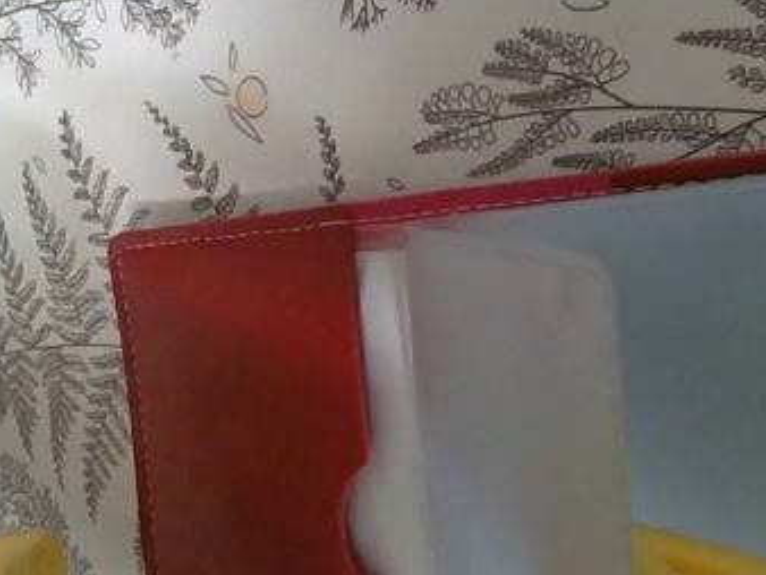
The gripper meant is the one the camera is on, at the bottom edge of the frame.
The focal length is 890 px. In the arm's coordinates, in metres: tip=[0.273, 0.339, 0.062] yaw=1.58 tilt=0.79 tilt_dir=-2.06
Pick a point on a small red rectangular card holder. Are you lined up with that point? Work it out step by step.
Small red rectangular card holder: pixel (236, 309)
Where the gripper would land if lowered straight down: (534, 448)
Offset right in the picture ≈ -0.051 m
Offset up in the picture ≈ 0.016 m
Picture right, in the arm's axes = (cos(yaw), sin(yaw)) = (cos(1.58), sin(1.58)) = (-0.009, 1.000)
Picture up, in the arm's axes = (-sin(yaw), cos(yaw)) = (-1.000, -0.009)
Move = offset right × picture right + offset up × picture up = -0.051 × (-0.009, 1.000) + 0.016 × (-1.000, -0.009) = (-0.016, -0.051) m
Target = tip + move = (0.273, 0.339) + (-0.016, -0.051) = (0.257, 0.288) m
Distance to move = √((-0.016)² + (-0.051)²) = 0.053 m
Lined up (within 0.02 m)? 0.053 ≥ 0.02, so no
